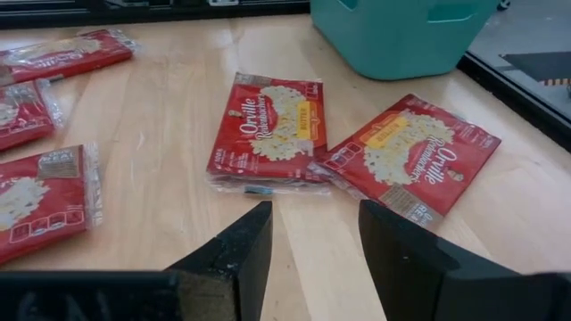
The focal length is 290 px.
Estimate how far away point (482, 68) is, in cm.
36.9
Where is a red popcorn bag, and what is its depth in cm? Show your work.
Location: (407, 164)
Opposite edges: (362, 127), (463, 190)
Span in the image = √((463 - 362)² + (190 - 127)²) = 119 px
Actual span ≈ 10.3 cm
Depth = focal length · actual span / span in the image = 290 · 10.3 / 119 = 25.1 cm
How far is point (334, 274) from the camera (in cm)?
19.4
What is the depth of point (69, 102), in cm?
31.6
